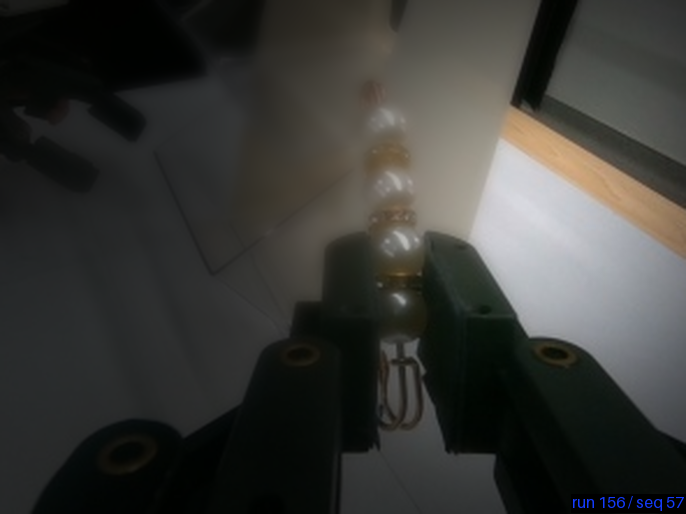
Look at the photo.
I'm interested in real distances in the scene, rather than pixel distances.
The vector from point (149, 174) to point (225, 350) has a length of 20 cm.
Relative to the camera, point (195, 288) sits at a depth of 35 cm.
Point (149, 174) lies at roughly 44 cm from the camera.
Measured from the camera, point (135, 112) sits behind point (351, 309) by 31 cm.
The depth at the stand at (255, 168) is 37 cm.
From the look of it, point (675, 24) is 142 cm from the camera.
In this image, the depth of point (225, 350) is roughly 31 cm.
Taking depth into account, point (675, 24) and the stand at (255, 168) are 160 cm apart.
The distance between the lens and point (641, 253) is 39 cm.
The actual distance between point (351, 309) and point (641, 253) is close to 39 cm.
